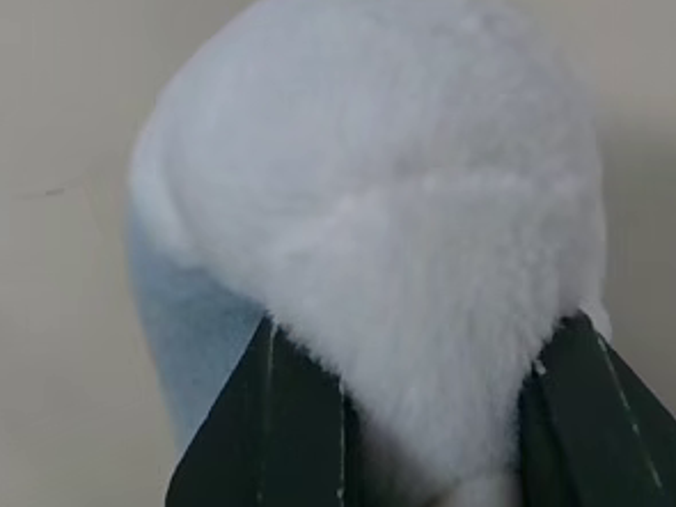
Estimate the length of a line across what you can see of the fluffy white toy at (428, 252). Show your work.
Physical size ≈ 4.8 cm
Edges: (131, 259), (603, 248)
Size in the image = √((603 − 131)² + (259 − 248)²) = 472 px
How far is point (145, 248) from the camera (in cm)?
9.4
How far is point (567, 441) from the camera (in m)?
0.065
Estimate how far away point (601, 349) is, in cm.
7.3
